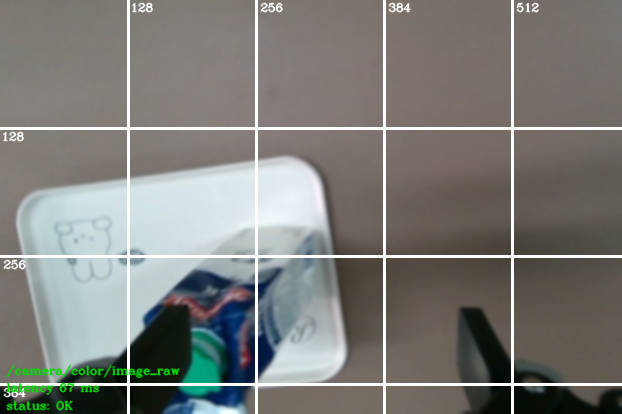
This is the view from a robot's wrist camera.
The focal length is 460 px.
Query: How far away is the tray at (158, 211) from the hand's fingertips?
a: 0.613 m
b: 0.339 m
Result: b: 0.339 m
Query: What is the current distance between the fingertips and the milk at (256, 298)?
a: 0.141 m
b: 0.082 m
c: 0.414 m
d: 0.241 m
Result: a: 0.141 m
